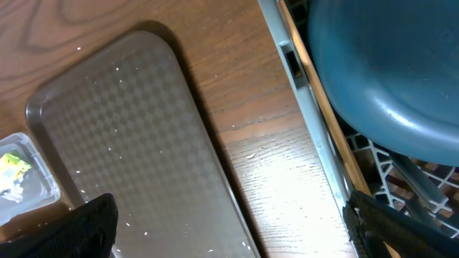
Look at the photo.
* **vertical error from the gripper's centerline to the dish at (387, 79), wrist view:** Up: 0.04 m.
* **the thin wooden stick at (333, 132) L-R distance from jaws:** Right: 0.08 m.
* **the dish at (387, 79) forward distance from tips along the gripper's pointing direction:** 0.06 m.
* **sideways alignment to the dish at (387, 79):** Right: 0.09 m.
